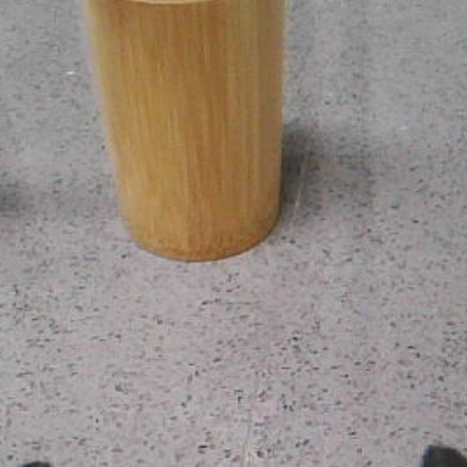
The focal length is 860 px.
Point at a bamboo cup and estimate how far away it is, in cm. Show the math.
Position in the image: (163, 119)
Edge pixels: (100, 89), (280, 89)
Apparent size = 280 − 100 = 180 px
True size ≈ 7.5 cm
Depth = focal length × true size ÷ apparent size = 860 × 7.5 ÷ 180 = 35.8 cm
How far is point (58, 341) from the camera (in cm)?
36.3
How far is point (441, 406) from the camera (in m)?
0.333
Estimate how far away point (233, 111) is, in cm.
34.9
